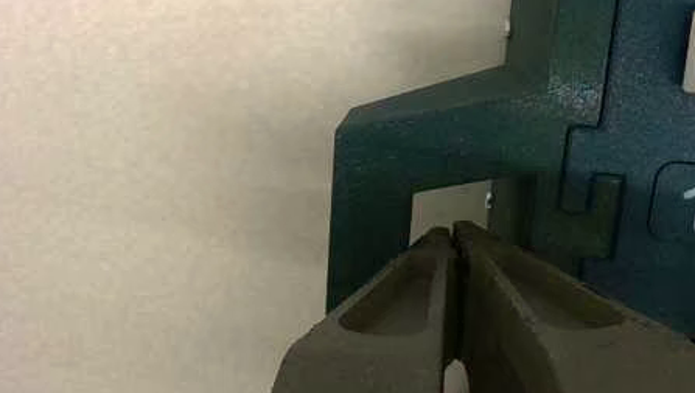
[request] Find the real distance, not the image one, between the spot at (58,187) and the spot at (5,376).
[reply] approx 3.0 inches
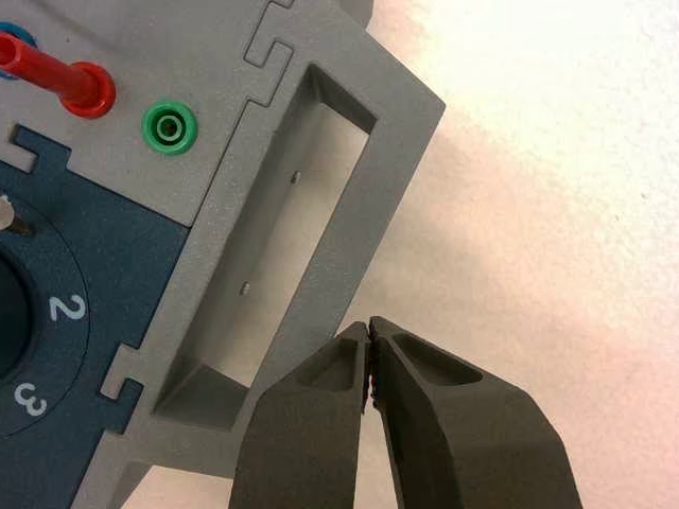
[request] Find the real distance, not the image one, between the green socket at pixel (170,126) and the spot at (72,159).
[reply] approx 1.1 inches
